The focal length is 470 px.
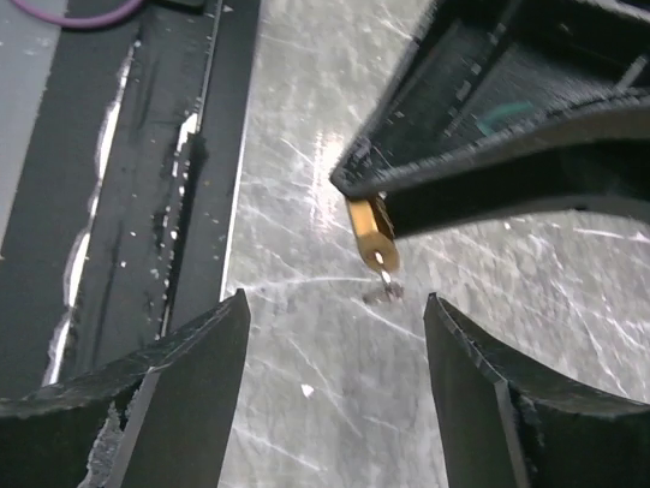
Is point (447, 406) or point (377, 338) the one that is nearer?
point (447, 406)

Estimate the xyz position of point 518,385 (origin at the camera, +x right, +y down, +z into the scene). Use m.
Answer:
(0.033, 0.024, 0.078)

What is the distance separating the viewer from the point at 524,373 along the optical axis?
0.274 feet

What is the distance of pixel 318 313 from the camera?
0.384 m

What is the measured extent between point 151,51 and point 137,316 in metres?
0.230

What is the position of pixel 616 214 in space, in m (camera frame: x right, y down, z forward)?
(0.110, -0.011, 0.171)

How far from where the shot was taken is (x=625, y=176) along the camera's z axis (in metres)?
0.159

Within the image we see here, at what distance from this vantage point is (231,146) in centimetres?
41.4

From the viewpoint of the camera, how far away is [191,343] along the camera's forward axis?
10.4cm

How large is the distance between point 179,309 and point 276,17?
293 millimetres

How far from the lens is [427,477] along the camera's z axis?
363 mm

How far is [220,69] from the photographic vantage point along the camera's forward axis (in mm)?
434

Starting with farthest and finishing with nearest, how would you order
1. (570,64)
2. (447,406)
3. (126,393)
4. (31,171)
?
(31,171) > (570,64) > (447,406) > (126,393)

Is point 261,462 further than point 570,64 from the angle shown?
Yes

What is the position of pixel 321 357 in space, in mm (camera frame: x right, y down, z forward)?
(-3, 90, 374)

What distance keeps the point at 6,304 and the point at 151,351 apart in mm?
298

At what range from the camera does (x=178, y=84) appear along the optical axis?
41.5cm

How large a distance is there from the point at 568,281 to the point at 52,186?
0.455 metres

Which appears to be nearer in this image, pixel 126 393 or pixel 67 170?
pixel 126 393

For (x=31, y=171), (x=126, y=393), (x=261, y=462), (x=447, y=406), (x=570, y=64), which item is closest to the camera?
(x=126, y=393)

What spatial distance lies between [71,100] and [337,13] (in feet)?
0.855

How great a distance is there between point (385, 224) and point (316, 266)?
23.3cm

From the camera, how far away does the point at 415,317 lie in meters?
0.400
